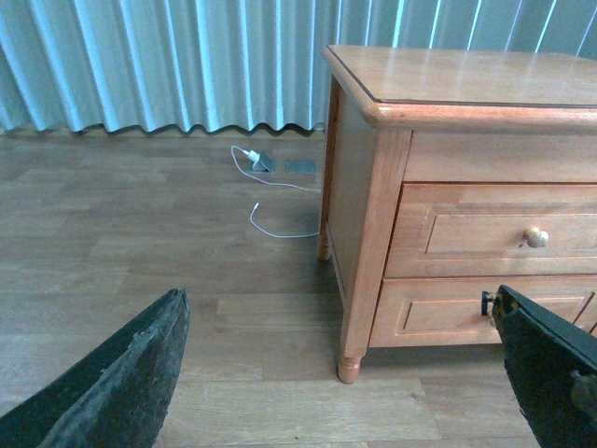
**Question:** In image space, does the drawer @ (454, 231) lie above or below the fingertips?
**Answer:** above

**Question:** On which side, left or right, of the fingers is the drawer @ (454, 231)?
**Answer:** right

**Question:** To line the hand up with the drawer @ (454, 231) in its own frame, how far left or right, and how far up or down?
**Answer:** right 7.6 in, then down 6.7 in

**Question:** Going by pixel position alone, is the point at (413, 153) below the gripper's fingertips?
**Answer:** no

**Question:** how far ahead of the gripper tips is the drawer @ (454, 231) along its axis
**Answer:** 13.1 in

